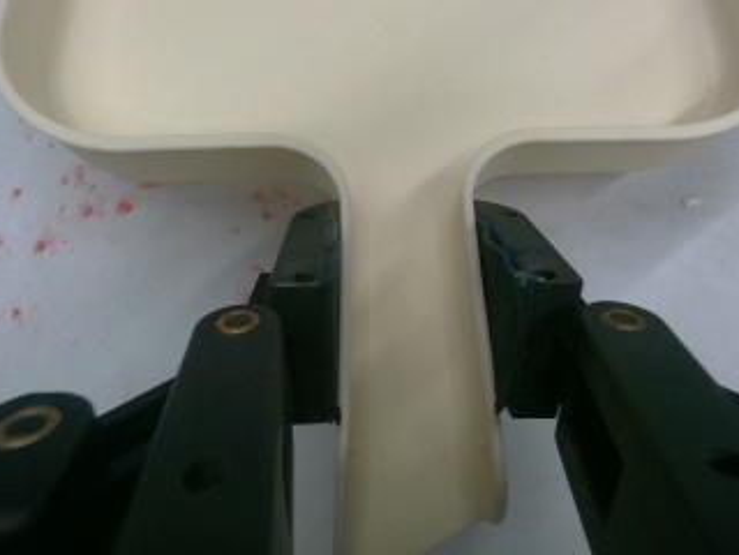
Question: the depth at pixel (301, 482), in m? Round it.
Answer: Approximately 0.12 metres.

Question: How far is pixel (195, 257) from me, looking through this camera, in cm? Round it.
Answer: The depth is 13 centimetres.

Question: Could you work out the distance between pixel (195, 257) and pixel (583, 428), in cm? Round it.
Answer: The distance is about 10 centimetres.

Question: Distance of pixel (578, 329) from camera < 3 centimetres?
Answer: Nope.

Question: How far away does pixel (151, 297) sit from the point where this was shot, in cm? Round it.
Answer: 13 centimetres or so.

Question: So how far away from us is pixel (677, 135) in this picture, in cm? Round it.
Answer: Depth: 10 centimetres.

